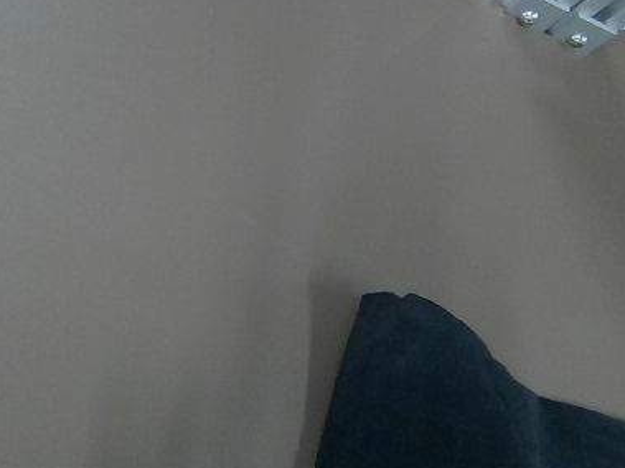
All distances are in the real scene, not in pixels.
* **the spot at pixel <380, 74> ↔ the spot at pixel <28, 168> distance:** 6.4 inches
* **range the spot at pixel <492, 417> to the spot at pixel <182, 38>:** 7.6 inches
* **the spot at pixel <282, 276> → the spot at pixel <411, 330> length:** 2.1 inches
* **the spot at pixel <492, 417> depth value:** 11.8 inches
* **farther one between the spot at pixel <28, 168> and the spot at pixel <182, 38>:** the spot at pixel <182, 38>
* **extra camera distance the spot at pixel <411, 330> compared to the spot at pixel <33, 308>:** 1.9 inches
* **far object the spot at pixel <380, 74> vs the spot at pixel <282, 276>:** the spot at pixel <380, 74>
